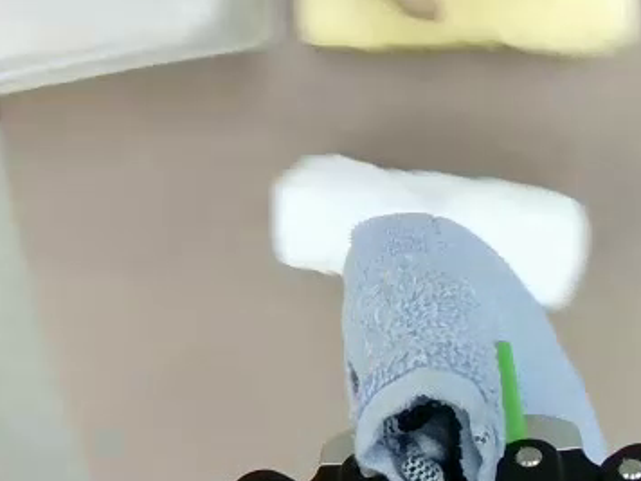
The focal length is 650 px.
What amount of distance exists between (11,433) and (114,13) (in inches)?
64.01

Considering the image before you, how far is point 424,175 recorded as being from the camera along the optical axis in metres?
0.46

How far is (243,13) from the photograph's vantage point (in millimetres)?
428

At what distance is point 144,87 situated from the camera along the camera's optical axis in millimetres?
509

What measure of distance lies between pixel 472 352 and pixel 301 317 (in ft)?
1.40

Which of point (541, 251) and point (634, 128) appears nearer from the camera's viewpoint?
point (541, 251)

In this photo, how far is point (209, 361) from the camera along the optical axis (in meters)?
0.57

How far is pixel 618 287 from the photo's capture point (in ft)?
1.64

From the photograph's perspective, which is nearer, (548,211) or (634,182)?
(548,211)

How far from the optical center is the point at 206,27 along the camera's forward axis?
482 mm

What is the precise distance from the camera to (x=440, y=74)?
474mm

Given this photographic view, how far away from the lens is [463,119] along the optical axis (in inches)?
18.93

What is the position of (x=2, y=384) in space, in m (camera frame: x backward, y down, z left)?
(-1.680, 0.413, 0.906)

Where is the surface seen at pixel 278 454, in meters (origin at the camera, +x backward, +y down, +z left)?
(-0.585, 0.199, 0.042)

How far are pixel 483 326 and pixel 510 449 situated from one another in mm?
36

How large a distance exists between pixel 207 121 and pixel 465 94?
7.98 inches

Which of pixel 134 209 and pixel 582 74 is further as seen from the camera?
pixel 134 209

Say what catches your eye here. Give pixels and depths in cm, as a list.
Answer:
- lavender-blue towel [431,323]: 12.9 cm
